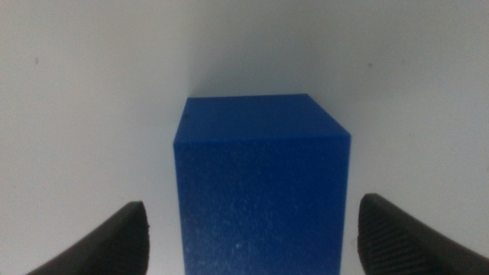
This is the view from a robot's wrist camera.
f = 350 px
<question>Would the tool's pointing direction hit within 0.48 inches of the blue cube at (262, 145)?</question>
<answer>no</answer>
